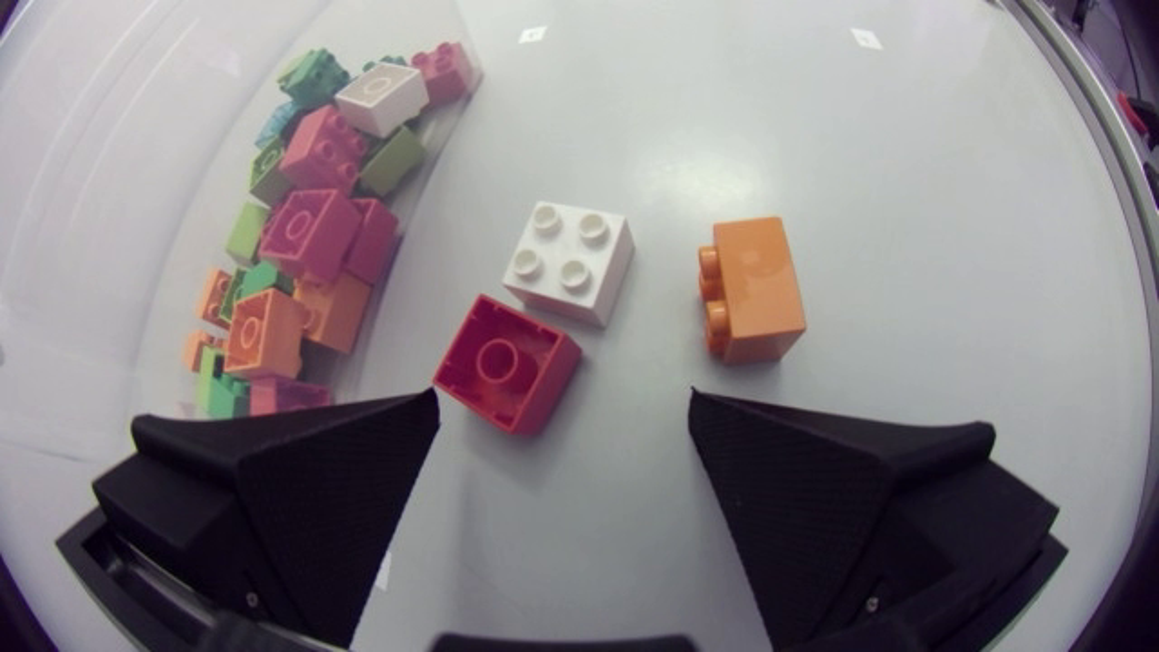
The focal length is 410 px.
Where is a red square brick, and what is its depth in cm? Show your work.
Location: (507, 363)
Endpoints: (455, 339), (560, 397)
Size in pixels = sqrt((560 - 455)^2 + (397 - 339)^2) = 120 px
True size: about 3.6 cm
Depth = focal length * true size / size in pixels = 410 * 3.6 / 120 = 12.3 cm
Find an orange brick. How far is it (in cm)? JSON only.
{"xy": [752, 287], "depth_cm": 9.2}
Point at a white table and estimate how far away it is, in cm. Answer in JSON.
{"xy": [870, 216], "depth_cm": 11.6}
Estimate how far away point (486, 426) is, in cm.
13.2
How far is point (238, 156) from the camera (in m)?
0.086
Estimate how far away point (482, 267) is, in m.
0.156
